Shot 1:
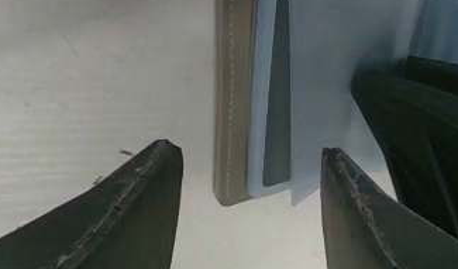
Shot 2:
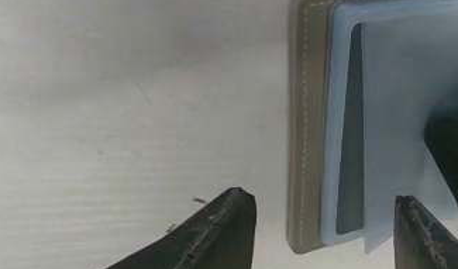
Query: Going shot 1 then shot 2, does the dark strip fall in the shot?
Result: Yes
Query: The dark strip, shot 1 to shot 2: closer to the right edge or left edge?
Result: Right edge
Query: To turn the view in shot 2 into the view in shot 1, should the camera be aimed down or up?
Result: Down
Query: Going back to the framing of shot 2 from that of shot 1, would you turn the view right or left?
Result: Left
